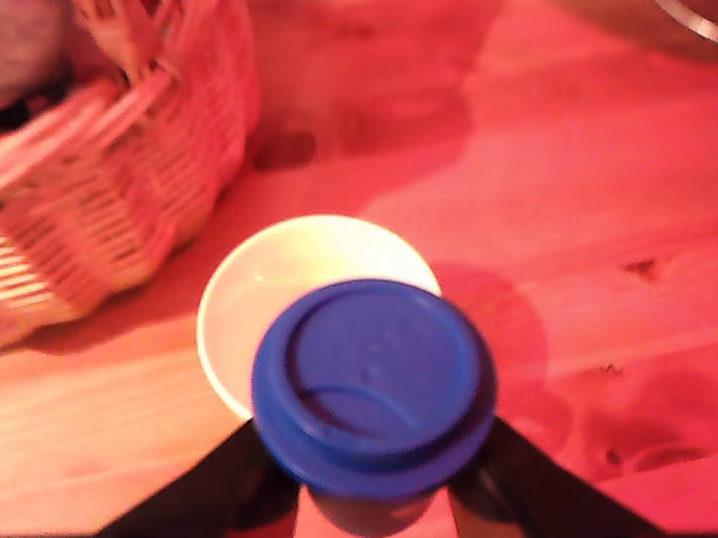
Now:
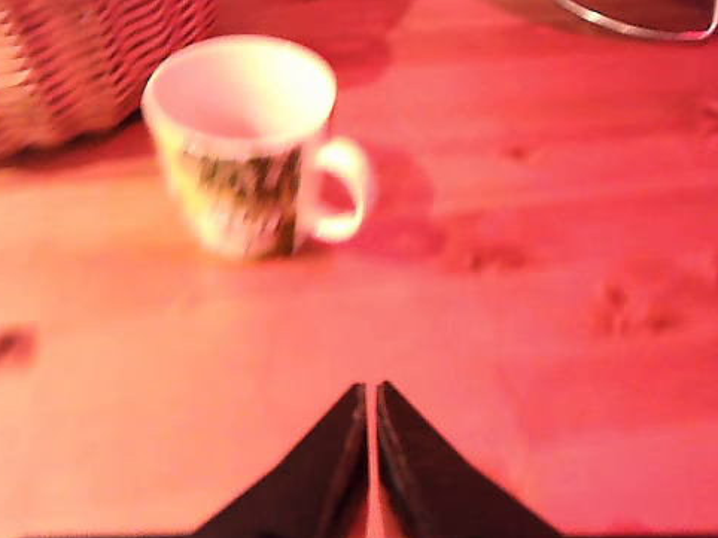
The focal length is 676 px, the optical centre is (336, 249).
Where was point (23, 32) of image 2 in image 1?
[26, 245]
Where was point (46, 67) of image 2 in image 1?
[63, 268]
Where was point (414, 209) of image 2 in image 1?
[526, 372]
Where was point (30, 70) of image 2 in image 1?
[42, 279]
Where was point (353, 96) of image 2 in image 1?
[430, 189]
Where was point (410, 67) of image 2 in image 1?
[497, 137]
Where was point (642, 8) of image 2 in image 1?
out of view
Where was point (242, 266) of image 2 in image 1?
hidden
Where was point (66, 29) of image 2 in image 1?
[82, 223]
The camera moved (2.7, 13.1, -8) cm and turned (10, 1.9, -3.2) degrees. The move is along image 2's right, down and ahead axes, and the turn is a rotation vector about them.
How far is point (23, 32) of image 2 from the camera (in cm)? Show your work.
Match in image 1: (26, 245)
Lens distortion: small
Without the rotation = (26, 245) rotated by (-10, -1.9, 3.2) degrees = (-8, 346)
Parallax in y = 346 − 32 = 314 px
Pixels from centre = 346 − 249 = 97 px
Depth = (focal length × move down − pixels from centre × move ahead) / parallax = (676 × 13.1 − 97 × (-8)) / 314 = (8855.6 − (-776)) / 314 = 9631.6 / 314 = 30.7 cm
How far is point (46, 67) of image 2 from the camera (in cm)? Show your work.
Match in image 1: (63, 268)
Lens distortion: small
Without the rotation = (63, 268) rotated by (-10, -1.9, 3.2) degrees = (27, 372)
Parallax in y = 372 − 67 = 305 px
Pixels from centre = 372 − 249 = 123 px
Depth = (focal length × move down − pixels from centre × move ahead) / parallax = (676 × 13.1 − 123 × (-8)) / 305 = (8855.6 − (-984)) / 305 = 9839.6 / 305 = 32.3 cm
